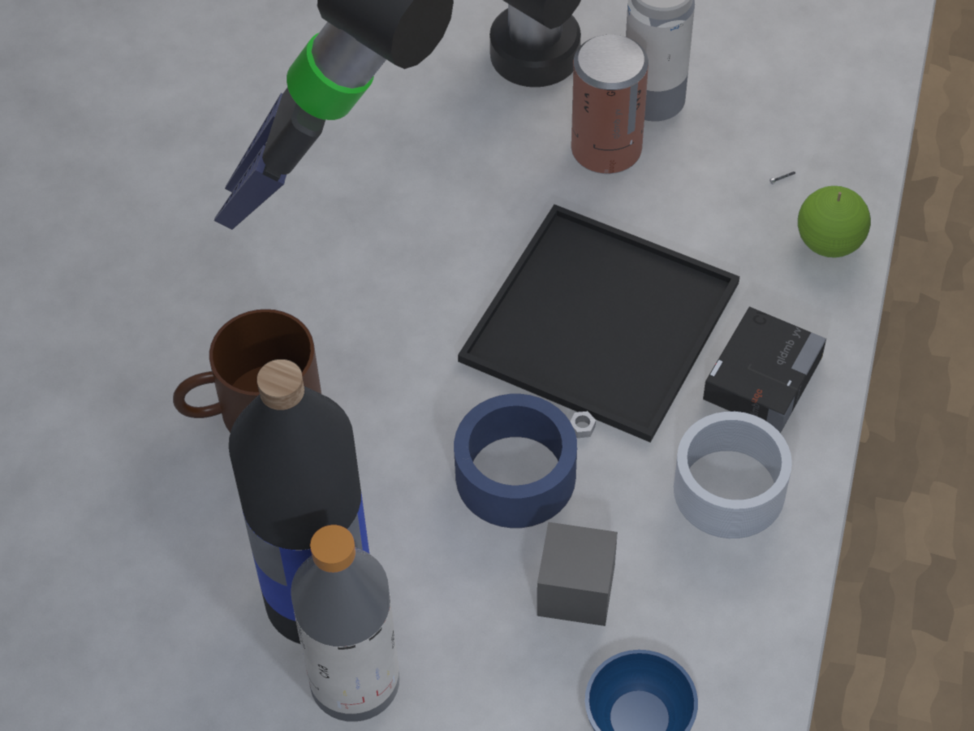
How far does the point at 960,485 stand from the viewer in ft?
7.652

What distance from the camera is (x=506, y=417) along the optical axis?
5.319ft

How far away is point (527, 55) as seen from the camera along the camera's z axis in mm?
1847

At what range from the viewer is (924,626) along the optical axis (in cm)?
222.7

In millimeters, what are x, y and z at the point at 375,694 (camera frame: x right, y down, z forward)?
(-84, 247, 1475)

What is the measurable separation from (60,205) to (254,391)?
11.20 inches

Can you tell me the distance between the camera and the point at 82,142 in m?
1.840

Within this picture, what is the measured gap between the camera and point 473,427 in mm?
1596

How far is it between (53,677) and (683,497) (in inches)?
20.40

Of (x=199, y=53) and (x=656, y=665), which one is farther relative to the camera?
(x=199, y=53)

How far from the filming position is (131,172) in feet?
5.966

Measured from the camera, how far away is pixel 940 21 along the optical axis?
2.762 m

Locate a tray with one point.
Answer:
(600, 322)

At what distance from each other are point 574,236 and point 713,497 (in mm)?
320

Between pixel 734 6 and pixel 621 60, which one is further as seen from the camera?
pixel 734 6

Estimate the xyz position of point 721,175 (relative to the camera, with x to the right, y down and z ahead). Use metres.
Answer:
(0.216, -0.175, 1.805)

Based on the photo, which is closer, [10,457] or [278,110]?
[278,110]

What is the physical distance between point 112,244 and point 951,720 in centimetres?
106.3
